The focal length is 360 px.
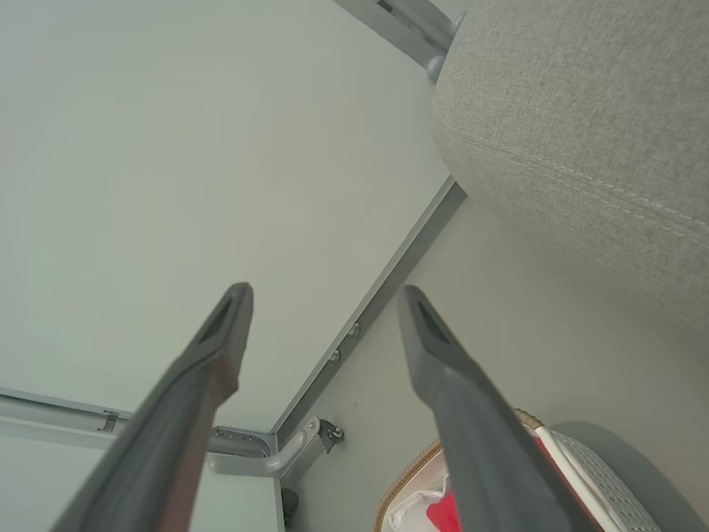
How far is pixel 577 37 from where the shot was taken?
0.218 meters

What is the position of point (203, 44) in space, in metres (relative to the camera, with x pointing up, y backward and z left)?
(0.324, -0.501, 0.219)

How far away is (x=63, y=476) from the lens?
615 millimetres

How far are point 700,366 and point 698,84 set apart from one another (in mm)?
365

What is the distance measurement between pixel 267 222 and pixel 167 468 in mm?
635

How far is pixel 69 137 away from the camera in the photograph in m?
0.501

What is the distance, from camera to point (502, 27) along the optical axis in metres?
0.279

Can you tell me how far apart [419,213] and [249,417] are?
671 millimetres

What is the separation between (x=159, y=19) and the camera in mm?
469

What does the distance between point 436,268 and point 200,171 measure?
49.7 cm

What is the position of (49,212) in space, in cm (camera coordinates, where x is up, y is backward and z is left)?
(9.0, -54.3, 50.7)

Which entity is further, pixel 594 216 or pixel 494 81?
pixel 494 81

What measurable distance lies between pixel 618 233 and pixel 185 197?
59.6cm

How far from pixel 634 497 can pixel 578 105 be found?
37.0 centimetres

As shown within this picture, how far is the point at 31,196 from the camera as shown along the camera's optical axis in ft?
1.714

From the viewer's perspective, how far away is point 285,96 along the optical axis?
0.569 meters

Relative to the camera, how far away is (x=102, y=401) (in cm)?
77.2

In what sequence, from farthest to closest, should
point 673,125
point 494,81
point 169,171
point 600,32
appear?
point 169,171 → point 494,81 → point 600,32 → point 673,125

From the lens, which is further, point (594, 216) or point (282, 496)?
point (282, 496)

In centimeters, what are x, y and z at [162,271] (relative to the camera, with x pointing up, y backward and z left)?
(-1.1, -65.7, 36.6)

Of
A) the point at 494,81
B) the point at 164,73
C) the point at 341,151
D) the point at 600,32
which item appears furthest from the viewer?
the point at 341,151

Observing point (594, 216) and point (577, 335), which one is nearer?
point (594, 216)

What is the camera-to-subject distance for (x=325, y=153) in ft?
2.081
